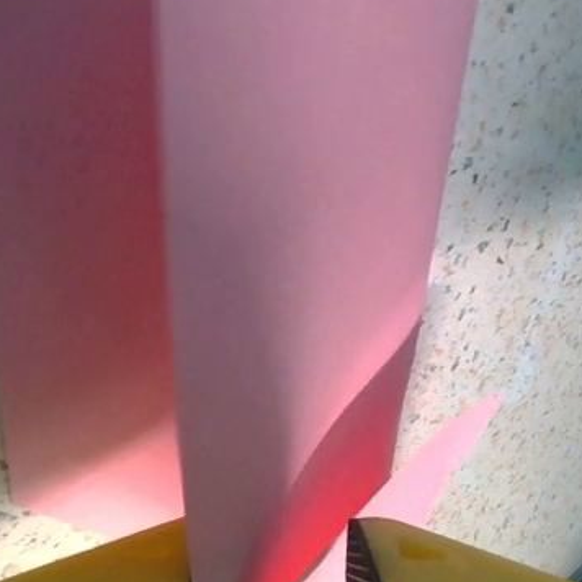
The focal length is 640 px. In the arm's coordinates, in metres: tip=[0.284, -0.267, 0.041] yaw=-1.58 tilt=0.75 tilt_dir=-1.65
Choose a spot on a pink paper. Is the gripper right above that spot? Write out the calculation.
Pink paper: at (396, 502)
Going straight down, the gripper lands at: (188, 460)
Gap right in the picture ~ 0.070 m
Gap up in the picture ~ -0.063 m
Picture right, in the arm's axes = (cos(yaw), sin(yaw)) = (cos(-1.58), sin(-1.58)) = (-0.009, -1.000)
Picture up, in the arm's axes = (-sin(yaw), cos(yaw)) = (1.000, -0.009)
Move = gap right * picture right + gap up * picture up = 0.070 * (-0.009, -1.000) + (-0.063) * (1.000, -0.009) = (-0.064, -0.069) m
New position = tip + move = (0.284, -0.267) + (-0.064, -0.069) = (0.220, -0.336) m
Length of the move = sqrt((-0.064)**2 + (-0.069)**2) = 0.094 m
Lined up (within 0.02 m)? 0.094 >= 0.02, so no
